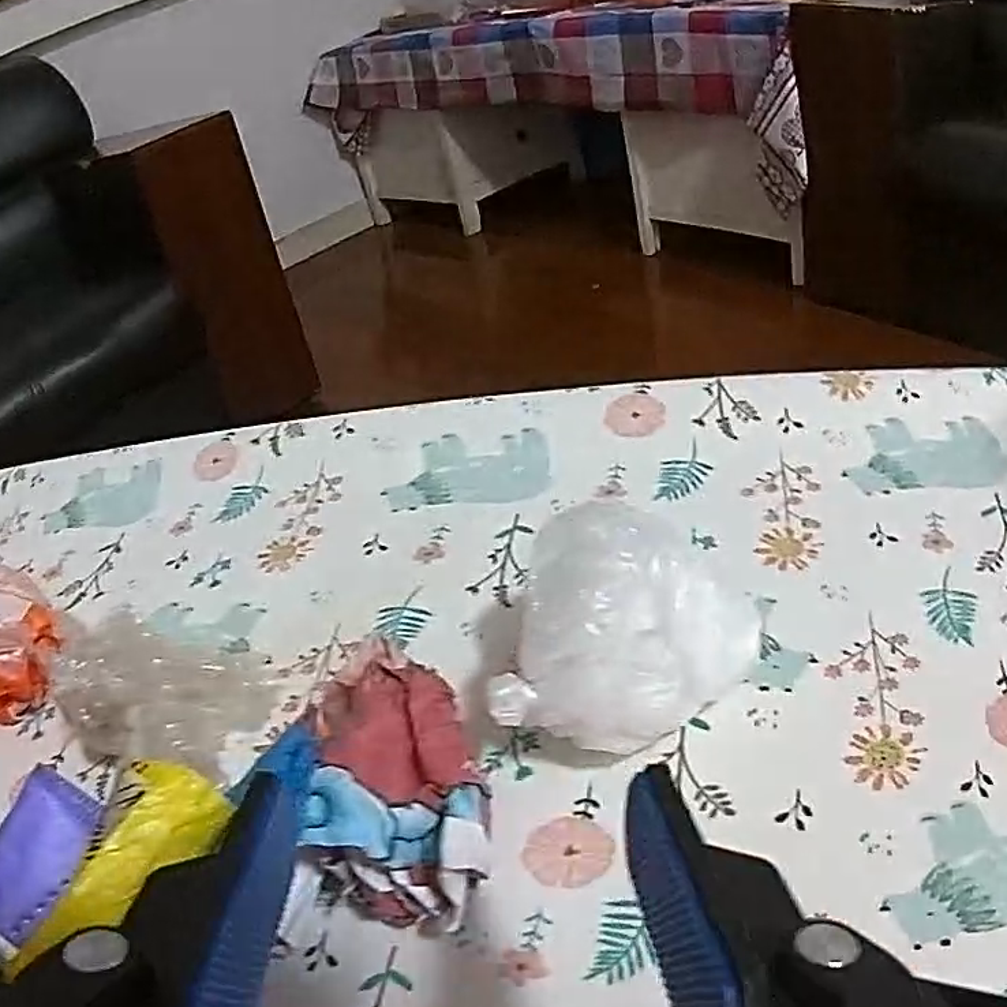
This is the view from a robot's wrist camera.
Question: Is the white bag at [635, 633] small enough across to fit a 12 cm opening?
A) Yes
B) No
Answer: A)

